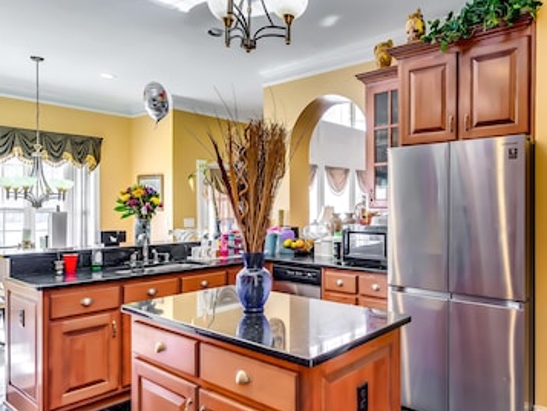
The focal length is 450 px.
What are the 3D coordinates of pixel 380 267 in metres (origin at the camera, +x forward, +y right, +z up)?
(3.29, 0.82, -0.47)

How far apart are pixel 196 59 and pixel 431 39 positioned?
273 cm

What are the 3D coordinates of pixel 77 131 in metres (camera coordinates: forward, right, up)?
(7.00, -2.77, 1.07)

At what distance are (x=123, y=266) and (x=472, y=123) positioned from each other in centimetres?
289

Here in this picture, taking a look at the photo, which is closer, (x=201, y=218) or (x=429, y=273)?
(x=429, y=273)

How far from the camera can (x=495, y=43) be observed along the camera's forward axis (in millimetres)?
2582

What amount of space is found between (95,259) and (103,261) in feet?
0.23

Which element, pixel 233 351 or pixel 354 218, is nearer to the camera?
pixel 233 351

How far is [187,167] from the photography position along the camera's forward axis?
6762mm

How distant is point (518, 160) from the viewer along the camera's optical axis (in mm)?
2326

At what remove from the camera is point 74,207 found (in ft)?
23.2

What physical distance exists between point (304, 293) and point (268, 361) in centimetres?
227

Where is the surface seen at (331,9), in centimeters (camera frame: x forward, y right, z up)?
(343, 46, 150)

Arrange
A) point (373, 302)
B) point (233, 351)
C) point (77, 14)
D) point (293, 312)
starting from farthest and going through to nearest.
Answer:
point (77, 14), point (373, 302), point (293, 312), point (233, 351)

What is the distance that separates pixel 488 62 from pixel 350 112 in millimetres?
7415

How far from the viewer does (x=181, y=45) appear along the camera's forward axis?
4.43 metres

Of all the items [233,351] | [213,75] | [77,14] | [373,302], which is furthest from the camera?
[213,75]

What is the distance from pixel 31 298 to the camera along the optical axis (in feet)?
10.0

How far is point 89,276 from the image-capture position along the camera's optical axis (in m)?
3.29

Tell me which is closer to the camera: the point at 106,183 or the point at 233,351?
the point at 233,351

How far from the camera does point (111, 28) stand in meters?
4.11

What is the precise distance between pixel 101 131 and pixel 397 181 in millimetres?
5557

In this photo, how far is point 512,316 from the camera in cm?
236
